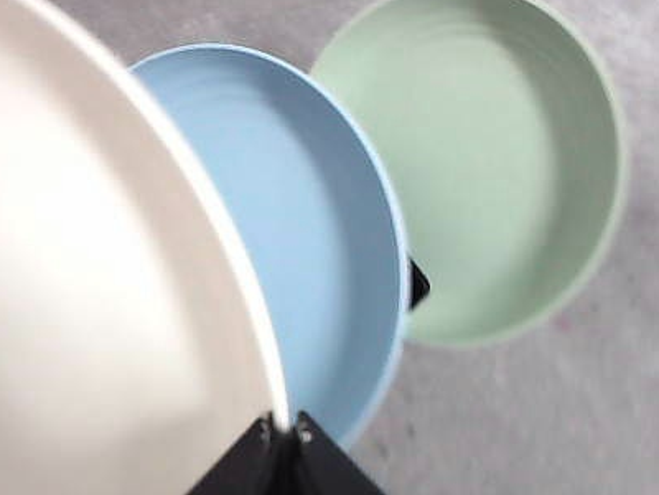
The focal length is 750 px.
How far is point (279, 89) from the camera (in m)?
0.308
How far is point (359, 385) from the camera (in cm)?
29.0
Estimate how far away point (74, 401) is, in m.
0.157
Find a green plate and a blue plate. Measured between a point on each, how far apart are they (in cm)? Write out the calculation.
Green plate: pixel (481, 99), depth ≈ 40.4 cm
Blue plate: pixel (299, 177), depth ≈ 31.8 cm
Offset across the image ≈ 11.4 cm
Depth offset = 40.4 − 31.8 = 8.6 cm
Total distance = √(offset across the image² + depth offset²) = √(11.4² + 8.6²) = 14.3 cm
